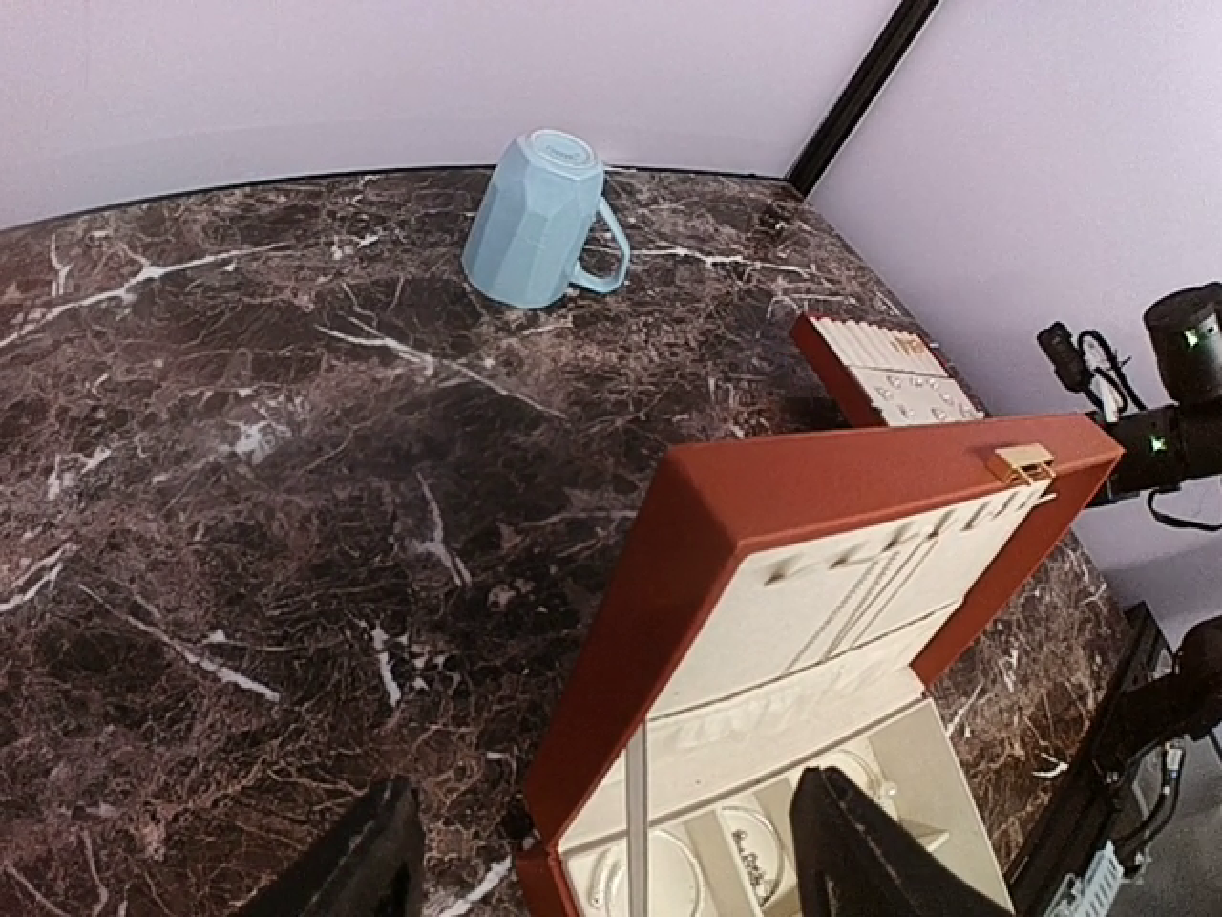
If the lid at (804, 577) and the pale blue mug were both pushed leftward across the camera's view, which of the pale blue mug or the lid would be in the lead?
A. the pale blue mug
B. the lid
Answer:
A.
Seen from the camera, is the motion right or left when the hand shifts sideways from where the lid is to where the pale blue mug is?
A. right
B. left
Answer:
B.
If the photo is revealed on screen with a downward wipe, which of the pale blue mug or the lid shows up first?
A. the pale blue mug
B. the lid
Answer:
A.
